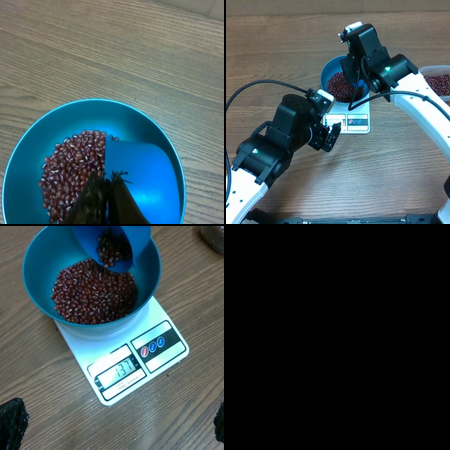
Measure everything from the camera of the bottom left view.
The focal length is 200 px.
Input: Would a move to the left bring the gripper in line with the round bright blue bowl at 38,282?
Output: yes
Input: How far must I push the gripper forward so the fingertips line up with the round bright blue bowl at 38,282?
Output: 196 millimetres
